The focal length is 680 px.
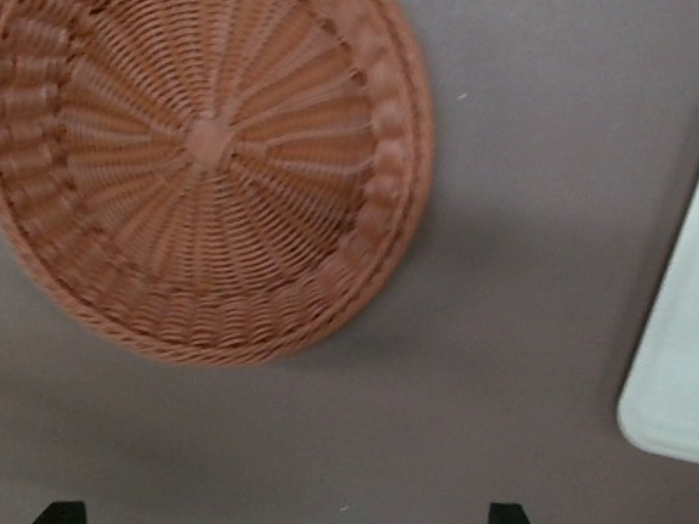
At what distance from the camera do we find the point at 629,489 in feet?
1.64

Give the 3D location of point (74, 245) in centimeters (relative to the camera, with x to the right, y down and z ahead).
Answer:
(-19.2, -1.1, 47.2)

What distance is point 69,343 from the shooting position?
0.53m

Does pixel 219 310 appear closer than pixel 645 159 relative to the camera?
No

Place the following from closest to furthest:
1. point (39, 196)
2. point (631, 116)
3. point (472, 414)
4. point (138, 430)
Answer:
1. point (631, 116)
2. point (39, 196)
3. point (472, 414)
4. point (138, 430)

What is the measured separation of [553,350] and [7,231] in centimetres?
38.1

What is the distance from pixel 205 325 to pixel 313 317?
0.268 ft

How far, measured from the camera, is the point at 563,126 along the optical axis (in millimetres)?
441

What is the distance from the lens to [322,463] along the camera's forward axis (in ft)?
1.73

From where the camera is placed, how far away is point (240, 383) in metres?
0.52

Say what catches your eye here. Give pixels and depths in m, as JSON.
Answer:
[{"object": "basket", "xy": [200, 149], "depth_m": 0.458}]

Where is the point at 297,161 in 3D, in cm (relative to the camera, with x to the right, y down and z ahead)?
(-3.4, -6.6, 45.5)

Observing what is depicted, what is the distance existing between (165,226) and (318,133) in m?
0.13

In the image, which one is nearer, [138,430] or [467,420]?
[467,420]

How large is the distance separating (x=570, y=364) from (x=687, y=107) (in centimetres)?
18.5

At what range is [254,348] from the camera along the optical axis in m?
0.45

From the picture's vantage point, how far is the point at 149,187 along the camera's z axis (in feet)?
1.55

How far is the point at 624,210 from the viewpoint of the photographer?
449 mm
